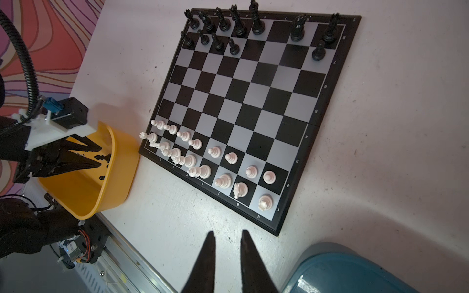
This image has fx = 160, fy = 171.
If this photo were printed mirror-reversed across a two-page spread, which page would the black pawn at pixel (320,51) be on, right or left?
left

With 12 o'clock as straight ahead, which is closer to the direction of the shallow yellow plastic tray at pixel (85,194) for a viewer at the camera looking where it looks: 3 o'clock or 9 o'clock?
9 o'clock

